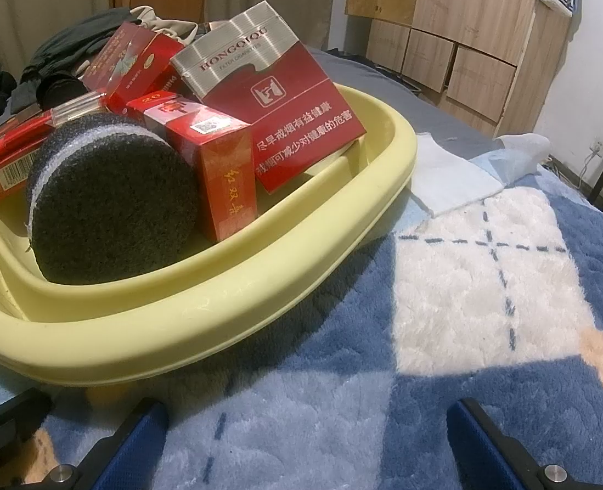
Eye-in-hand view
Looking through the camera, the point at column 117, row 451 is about 7 centimetres away.
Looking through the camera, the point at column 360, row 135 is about 20 centimetres away.
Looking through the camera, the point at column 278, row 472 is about 9 centimetres away.
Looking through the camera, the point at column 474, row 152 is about 26 centimetres away.
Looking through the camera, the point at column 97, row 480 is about 6 centimetres away.
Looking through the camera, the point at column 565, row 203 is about 21 centimetres away.
